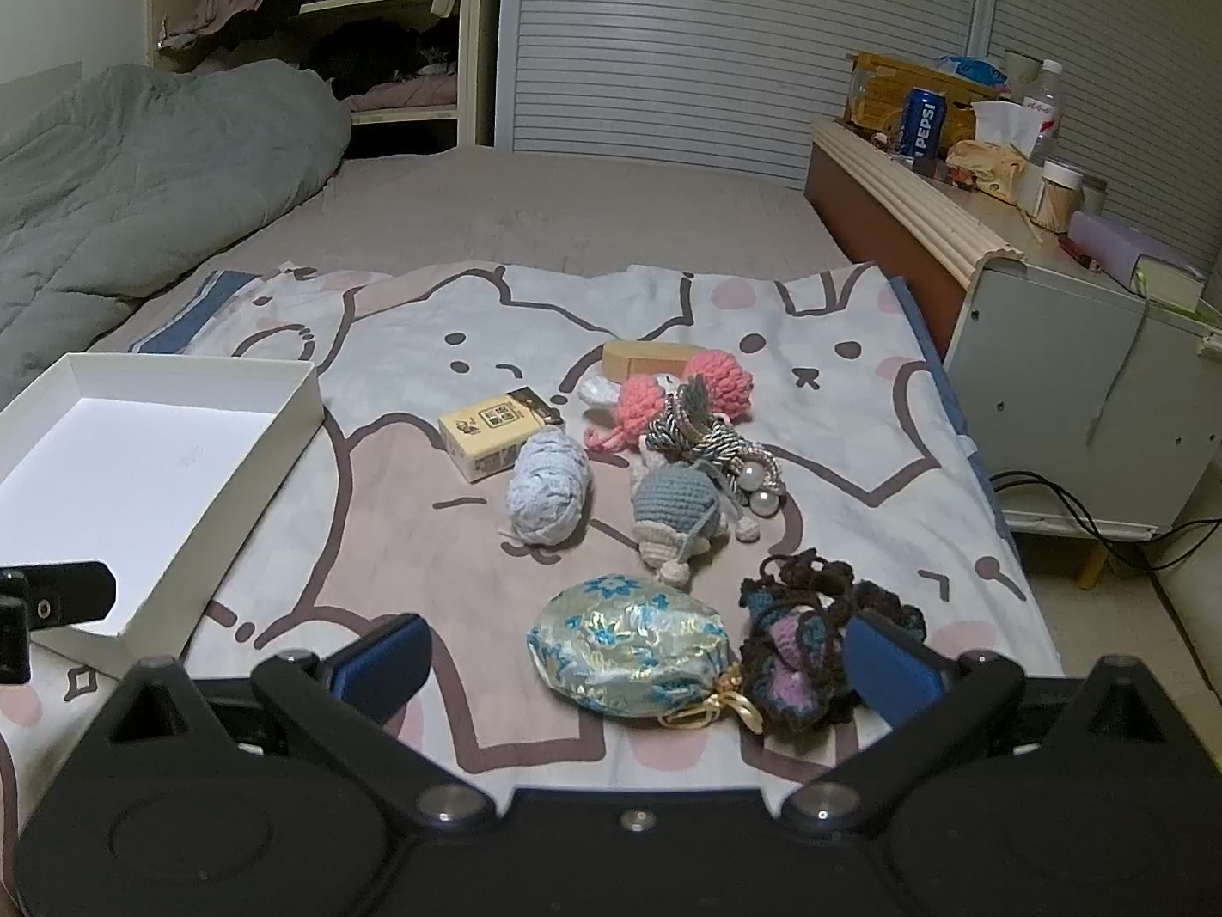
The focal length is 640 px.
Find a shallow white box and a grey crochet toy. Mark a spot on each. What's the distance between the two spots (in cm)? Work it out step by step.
Shallow white box: pixel (136, 462), depth ≈ 38.9 cm
Grey crochet toy: pixel (680, 501), depth ≈ 35.0 cm
Difference across the image ≈ 42.2 cm
Depth difference = 38.9 − 35.0 = 3.9 cm
Straight-line distance = √(difference across the image² + depth difference²) = √(42.2² + 3.9²) = 42.4 cm
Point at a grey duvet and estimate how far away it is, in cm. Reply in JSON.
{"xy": [140, 171], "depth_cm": 68.3}
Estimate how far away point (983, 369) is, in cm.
48.8
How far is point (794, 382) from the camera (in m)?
0.52
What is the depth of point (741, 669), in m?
0.28
